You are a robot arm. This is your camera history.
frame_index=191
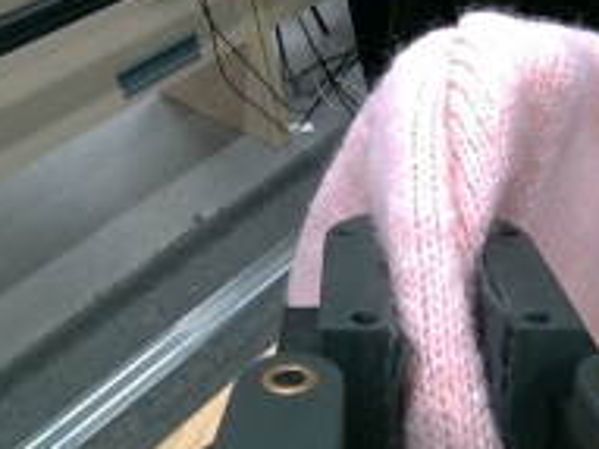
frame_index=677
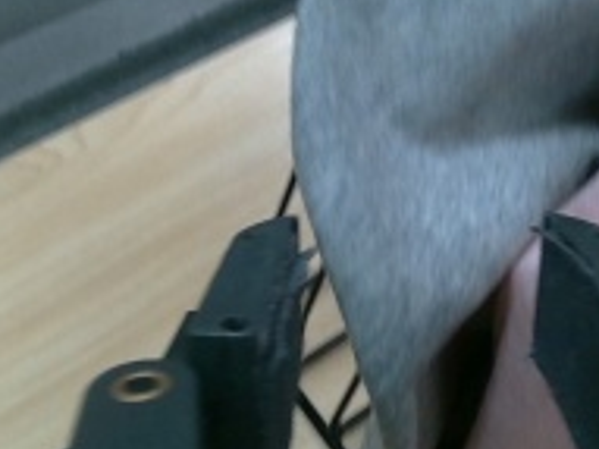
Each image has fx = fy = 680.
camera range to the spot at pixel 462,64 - 0.13 m
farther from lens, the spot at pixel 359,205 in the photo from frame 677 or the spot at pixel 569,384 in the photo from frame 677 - the spot at pixel 359,205 in the photo from frame 677
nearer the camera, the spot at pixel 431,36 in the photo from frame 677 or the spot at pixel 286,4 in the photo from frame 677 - the spot at pixel 431,36 in the photo from frame 677
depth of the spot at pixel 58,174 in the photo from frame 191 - 1.92 m
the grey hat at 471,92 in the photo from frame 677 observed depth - 0.14 m
